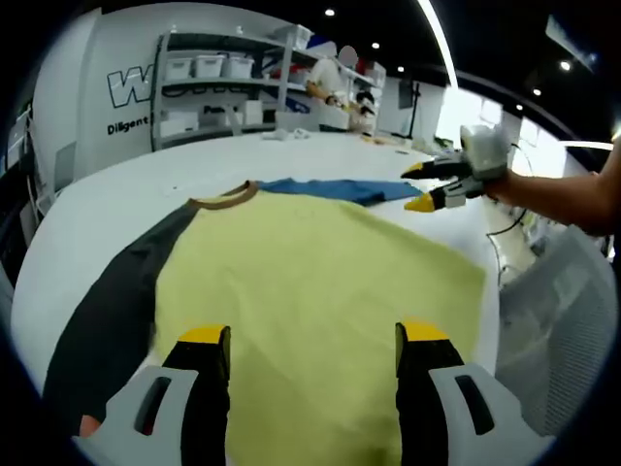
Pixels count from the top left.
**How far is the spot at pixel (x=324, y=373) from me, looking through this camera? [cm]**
The camera is 12.5 centimetres from the spot at pixel (x=324, y=373).

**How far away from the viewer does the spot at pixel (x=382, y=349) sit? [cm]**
14.5 centimetres from the camera.

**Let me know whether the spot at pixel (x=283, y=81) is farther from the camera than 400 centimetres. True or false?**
false

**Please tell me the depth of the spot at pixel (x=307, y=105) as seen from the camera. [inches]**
About 123.7 inches from the camera.

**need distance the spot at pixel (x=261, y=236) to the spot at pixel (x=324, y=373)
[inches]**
That's roughly 7.1 inches.

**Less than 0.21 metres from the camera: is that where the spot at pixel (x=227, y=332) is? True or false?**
true

